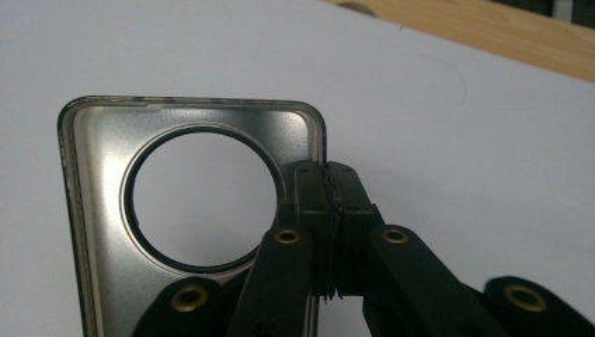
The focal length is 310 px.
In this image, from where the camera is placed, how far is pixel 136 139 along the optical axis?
4.97 inches

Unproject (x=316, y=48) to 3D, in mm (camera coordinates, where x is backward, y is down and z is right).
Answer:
(-245, -96, 16)

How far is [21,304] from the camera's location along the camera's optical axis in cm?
16.4

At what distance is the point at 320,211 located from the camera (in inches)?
3.18

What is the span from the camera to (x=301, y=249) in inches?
2.63

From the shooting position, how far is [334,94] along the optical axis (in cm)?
22.5

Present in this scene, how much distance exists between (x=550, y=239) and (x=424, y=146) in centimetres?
9.0

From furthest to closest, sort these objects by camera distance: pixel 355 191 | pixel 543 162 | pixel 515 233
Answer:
pixel 543 162, pixel 515 233, pixel 355 191

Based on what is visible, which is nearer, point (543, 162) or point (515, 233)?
point (515, 233)

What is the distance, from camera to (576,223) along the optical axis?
0.608ft

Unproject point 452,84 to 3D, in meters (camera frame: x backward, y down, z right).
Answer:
(-0.230, -0.063, 0.118)

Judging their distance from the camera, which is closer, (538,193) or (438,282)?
(438,282)

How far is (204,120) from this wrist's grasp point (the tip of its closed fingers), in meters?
0.055

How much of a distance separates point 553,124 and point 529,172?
48mm

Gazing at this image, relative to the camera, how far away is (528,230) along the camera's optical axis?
183 millimetres

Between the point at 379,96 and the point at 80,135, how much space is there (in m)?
0.185

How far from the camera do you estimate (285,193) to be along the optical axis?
13.7 centimetres

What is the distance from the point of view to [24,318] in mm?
161

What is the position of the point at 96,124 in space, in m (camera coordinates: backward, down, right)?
(-0.120, -0.017, -0.079)

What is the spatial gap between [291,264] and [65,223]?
0.183 metres

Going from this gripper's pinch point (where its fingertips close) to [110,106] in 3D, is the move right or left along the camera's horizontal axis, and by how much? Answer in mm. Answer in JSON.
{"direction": "left", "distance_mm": 84}

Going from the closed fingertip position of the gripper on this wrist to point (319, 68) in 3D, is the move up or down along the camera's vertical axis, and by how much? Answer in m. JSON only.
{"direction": "up", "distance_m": 0.084}

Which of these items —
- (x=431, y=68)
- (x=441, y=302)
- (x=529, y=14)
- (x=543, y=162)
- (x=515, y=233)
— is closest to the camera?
(x=441, y=302)

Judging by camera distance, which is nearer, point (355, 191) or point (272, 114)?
point (355, 191)

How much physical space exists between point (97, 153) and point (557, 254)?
9.71 inches

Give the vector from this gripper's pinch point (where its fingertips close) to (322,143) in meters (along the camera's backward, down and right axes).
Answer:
(-0.025, -0.017, 0.002)

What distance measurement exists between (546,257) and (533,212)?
2.7 cm
